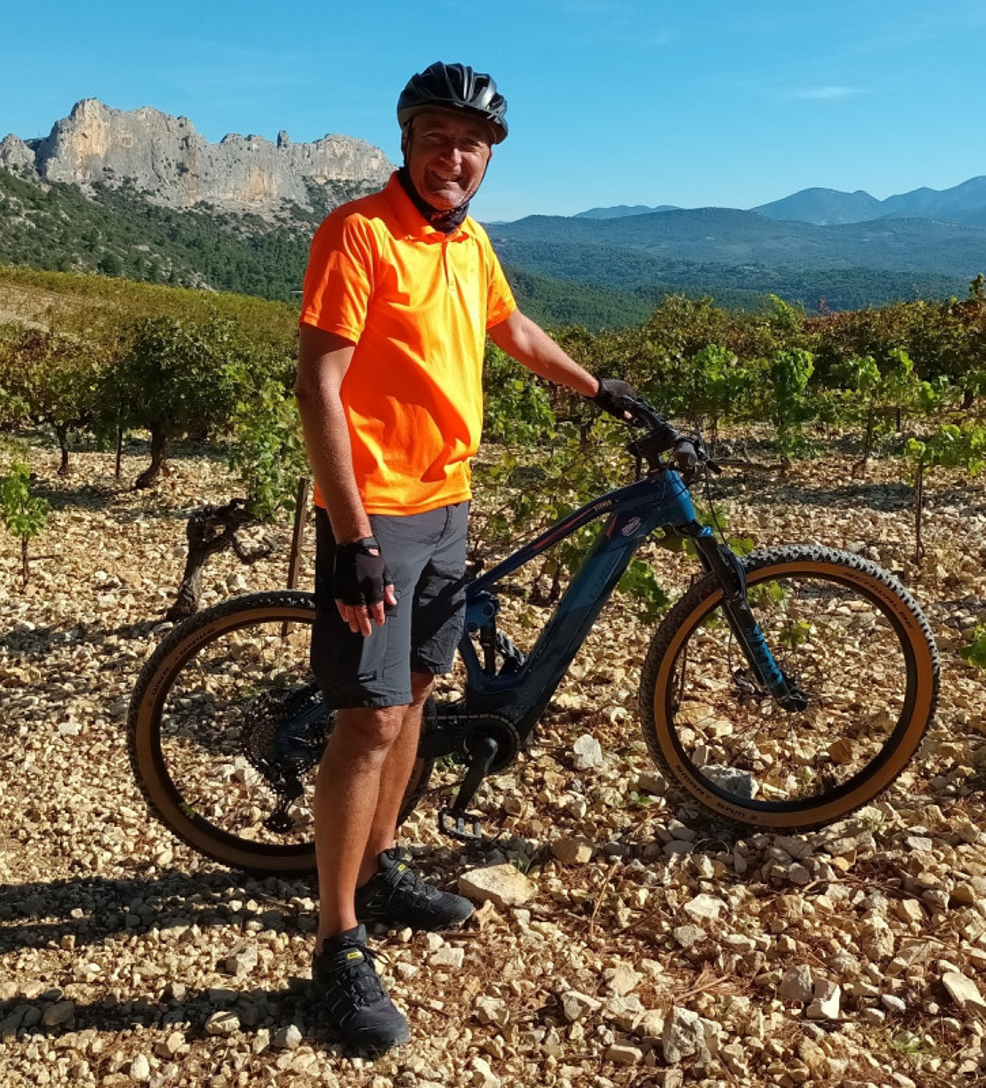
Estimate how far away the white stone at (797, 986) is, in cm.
272.5
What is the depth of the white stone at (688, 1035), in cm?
252.7
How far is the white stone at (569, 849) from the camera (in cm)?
341.2
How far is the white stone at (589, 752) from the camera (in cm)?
407.0
